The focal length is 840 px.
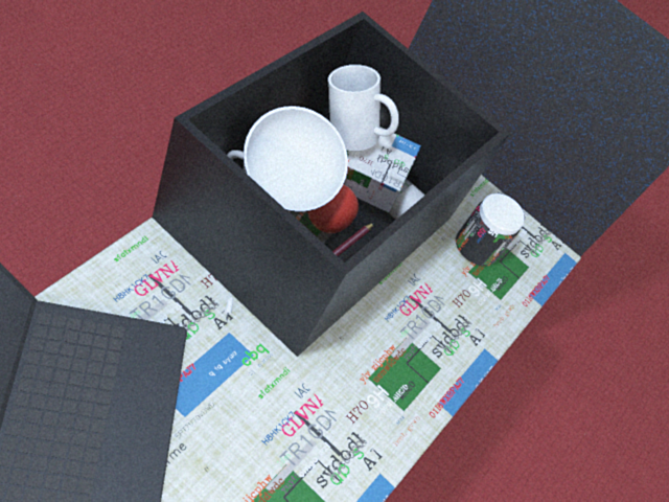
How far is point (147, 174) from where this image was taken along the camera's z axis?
2.076 meters

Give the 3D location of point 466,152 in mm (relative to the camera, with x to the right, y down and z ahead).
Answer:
(206, -154, 1303)

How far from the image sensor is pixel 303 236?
1.023m

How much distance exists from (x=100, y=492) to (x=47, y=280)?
943mm

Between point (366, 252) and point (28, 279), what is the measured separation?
105.4cm

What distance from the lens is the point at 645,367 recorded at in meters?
2.221

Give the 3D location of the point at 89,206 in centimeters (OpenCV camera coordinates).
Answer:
(-57.7, -10.5, 197.1)

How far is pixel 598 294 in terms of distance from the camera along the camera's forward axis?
2317 mm

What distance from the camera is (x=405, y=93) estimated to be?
4.334 feet

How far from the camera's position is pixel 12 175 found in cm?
195.4

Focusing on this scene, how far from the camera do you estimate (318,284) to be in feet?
3.466

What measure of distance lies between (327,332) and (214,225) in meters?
0.231

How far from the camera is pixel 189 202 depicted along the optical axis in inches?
45.19

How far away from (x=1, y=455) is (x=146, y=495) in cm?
17.4

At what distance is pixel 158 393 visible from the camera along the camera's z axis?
107.5 centimetres

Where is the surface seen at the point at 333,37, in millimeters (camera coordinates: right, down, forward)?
(-1, -320, 1254)

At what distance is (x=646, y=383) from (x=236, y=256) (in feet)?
4.769

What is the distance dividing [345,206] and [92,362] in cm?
40.9
